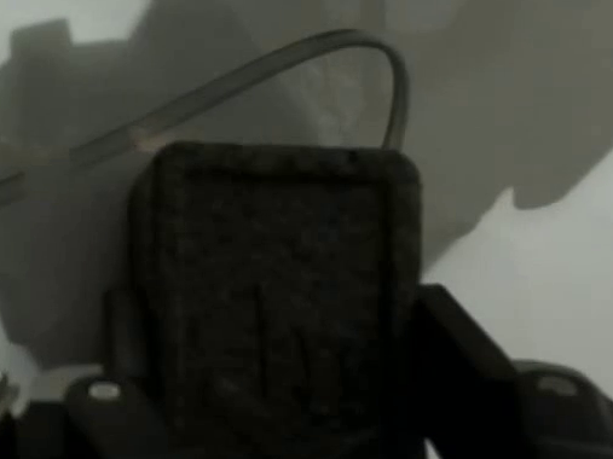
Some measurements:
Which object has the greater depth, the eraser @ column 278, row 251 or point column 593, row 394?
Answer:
The eraser @ column 278, row 251 is deeper.
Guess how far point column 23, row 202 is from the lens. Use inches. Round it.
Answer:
About 7 in from the camera.
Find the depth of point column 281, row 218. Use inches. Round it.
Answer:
About 7 in from the camera.
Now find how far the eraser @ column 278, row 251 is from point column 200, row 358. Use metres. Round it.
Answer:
About 0.03 m.
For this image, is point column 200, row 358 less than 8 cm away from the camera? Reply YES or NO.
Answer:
NO
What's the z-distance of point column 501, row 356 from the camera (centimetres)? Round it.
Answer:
15 cm or so.
